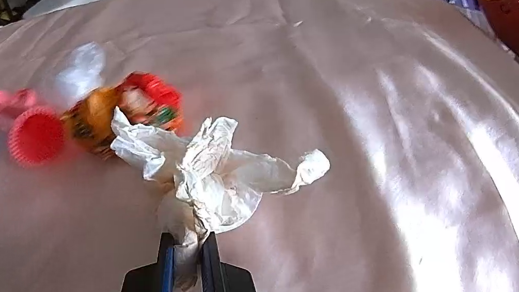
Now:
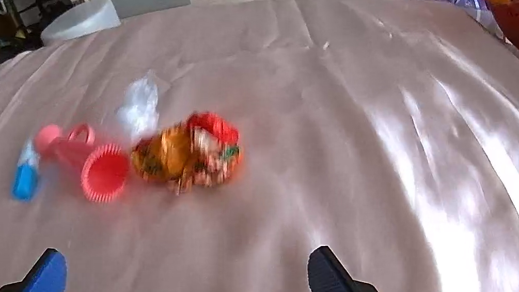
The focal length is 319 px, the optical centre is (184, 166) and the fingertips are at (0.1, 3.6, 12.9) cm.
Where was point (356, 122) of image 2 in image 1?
[322, 99]
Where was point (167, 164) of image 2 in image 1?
[96, 124]
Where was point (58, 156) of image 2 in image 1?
out of view
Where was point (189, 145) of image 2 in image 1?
[119, 103]
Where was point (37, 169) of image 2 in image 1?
out of view
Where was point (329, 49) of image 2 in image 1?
[300, 27]
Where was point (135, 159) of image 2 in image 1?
[69, 122]
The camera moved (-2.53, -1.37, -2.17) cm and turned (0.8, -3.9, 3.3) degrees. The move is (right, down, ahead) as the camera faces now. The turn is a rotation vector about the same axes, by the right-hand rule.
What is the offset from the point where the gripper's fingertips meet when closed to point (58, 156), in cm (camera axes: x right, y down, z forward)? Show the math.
Same point in image 1: out of view, so can't triangulate
Depth by eye ≈ 22.4 cm
Right of the camera ≈ -9.4 cm
Down from the camera ≈ -0.7 cm
Offset = (right, down, depth) - fingertips = (-9.4, -0.7, 22.4) - (0.1, 3.6, 12.9) = (-9.5, -4.3, 9.5) cm
Between the fingers? no
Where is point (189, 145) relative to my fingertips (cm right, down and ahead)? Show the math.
Same point in image 1: (119, 103)
Lens distortion: small
With the camera's turn undone = (119, 103) rotated by (-0.8, 3.9, -3.3) degrees = (138, 111)
Parallax in x = 138 - 189 = -51 px
Pixels from centre = 138 - 184 = -46 px
Depth = (focal length × move right - pixels from centre × move ahead) / parallax = (319 × (-2.53) - (-46) × (-2.17)) / (-51) = (-807.07 - 99.82) / (-51) = -906.89 / (-51) = 17.8 cm
Right of the camera = (x - centre x) × depth / focal length = (189 - 184) × 17.8 / 319 = 0.3 cm
Down from the camera = (y - centre y) × depth / focal length = (145 - 166) × 17.8 / 319 = -1.2 cm
Offset = (right, down, depth) - fingertips = (0.3, -1.2, 17.8) - (0.1, 3.6, 12.9) = (0.2, -4.8, 4.9) cm
Between the fingers? no
